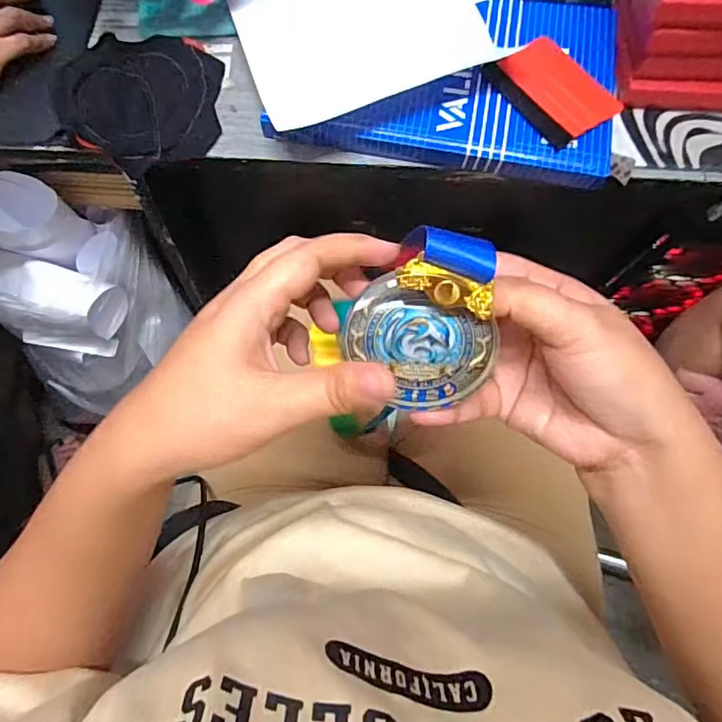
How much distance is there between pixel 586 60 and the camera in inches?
18.75

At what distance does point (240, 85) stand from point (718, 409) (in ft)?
2.085

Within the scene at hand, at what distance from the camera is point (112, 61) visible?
0.442 m

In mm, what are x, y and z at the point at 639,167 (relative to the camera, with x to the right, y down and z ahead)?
(230, -167, 470)

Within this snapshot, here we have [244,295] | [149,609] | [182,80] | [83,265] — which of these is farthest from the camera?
[83,265]

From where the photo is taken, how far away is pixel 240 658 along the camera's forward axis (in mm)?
239

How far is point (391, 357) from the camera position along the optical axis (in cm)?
25.7

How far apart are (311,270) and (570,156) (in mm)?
308

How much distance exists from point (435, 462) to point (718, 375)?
0.359 metres

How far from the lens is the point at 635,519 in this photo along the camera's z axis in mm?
276

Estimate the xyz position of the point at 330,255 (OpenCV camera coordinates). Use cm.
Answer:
(-1.6, -4.9, 23.8)

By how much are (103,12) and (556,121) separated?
454mm

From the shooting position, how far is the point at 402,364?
0.259m

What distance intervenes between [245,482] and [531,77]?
1.462 feet

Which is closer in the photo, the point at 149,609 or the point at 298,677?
the point at 298,677

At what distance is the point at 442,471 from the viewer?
59.6cm

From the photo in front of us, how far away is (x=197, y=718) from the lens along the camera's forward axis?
0.700 feet

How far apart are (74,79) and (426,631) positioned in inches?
19.28

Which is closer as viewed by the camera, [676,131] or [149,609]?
[149,609]

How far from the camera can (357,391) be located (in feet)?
0.732

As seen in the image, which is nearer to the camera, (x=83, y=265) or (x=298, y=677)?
(x=298, y=677)

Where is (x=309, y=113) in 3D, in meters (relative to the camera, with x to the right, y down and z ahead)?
(-0.045, -0.205, 0.423)

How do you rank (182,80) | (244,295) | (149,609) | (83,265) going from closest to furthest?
(244,295), (149,609), (182,80), (83,265)
